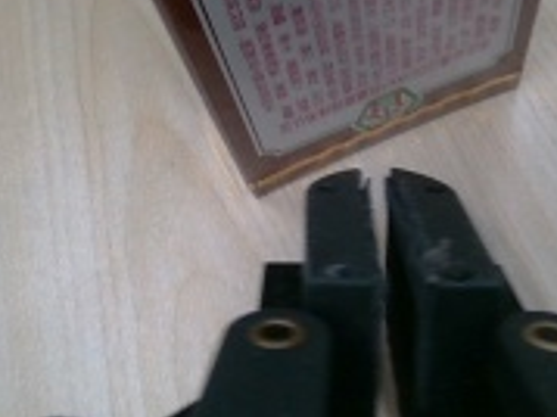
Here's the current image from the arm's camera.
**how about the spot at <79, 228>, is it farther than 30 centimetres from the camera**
no

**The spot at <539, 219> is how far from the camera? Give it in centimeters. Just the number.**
12

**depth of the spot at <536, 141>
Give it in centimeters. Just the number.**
13

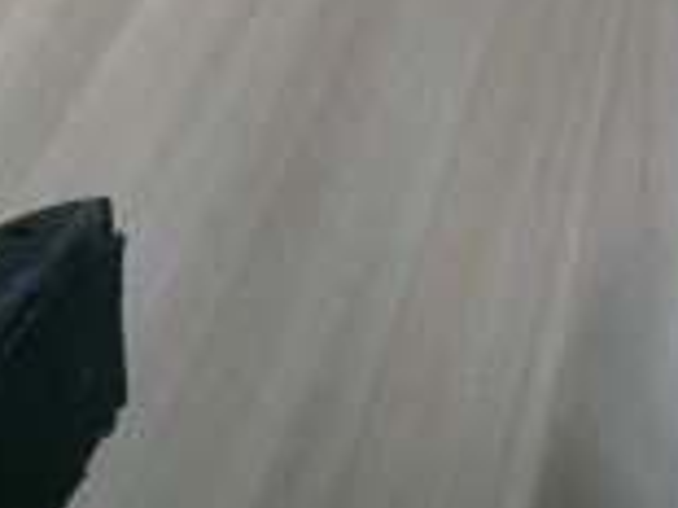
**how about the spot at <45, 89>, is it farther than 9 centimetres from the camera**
yes

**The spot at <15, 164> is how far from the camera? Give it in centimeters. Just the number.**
16

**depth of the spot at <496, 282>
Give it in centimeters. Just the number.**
15

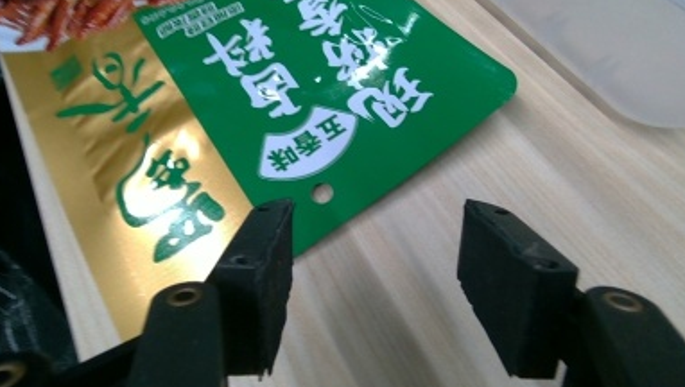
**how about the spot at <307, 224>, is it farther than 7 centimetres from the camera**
yes

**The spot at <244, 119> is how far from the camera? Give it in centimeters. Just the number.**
15

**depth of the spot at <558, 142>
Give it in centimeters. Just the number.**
14

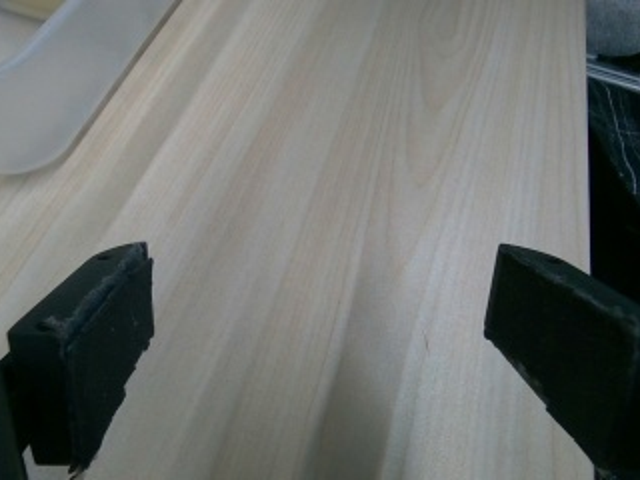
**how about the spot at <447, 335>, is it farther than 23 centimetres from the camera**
no

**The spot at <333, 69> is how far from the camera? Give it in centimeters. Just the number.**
20

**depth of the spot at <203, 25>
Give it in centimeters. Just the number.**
20

